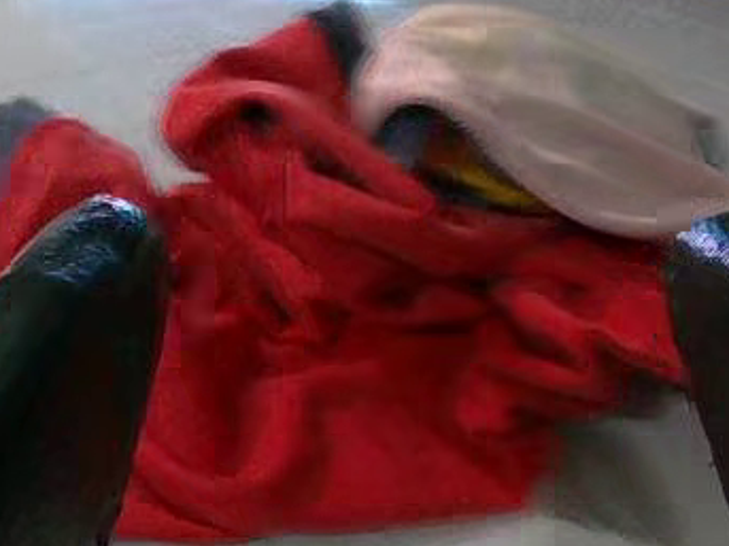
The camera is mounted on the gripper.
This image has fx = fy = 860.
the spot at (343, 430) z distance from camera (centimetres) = 20.5
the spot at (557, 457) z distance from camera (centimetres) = 21.4
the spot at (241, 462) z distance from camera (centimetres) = 19.6
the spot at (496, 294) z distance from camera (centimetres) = 21.9
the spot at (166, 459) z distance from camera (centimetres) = 18.9
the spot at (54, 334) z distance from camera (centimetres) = 7.0
